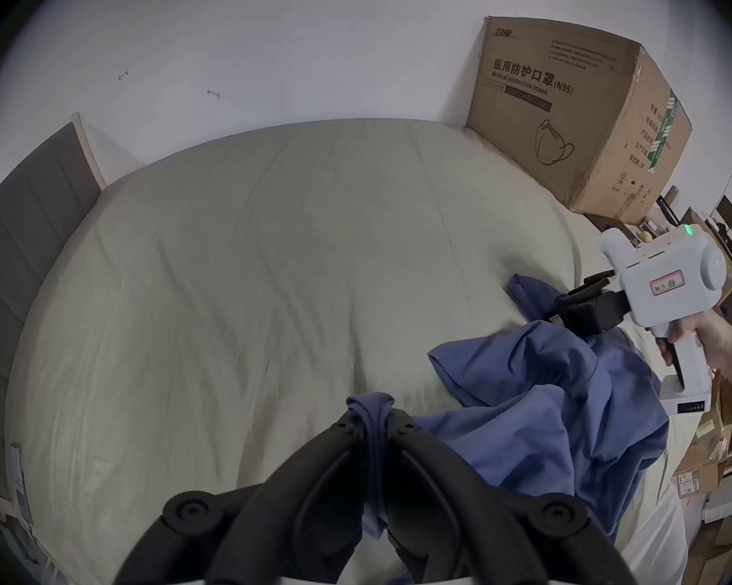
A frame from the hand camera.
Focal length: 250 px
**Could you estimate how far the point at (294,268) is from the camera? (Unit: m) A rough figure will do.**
0.30 m, roughly.

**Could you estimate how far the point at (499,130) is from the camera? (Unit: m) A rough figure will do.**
0.66 m, roughly.

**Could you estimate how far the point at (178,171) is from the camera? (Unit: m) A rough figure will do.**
0.52 m, roughly.

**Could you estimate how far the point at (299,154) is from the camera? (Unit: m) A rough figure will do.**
0.52 m, roughly.

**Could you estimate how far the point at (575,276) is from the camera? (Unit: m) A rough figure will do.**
0.31 m, roughly.

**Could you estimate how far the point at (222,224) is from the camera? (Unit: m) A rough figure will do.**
0.35 m, roughly.

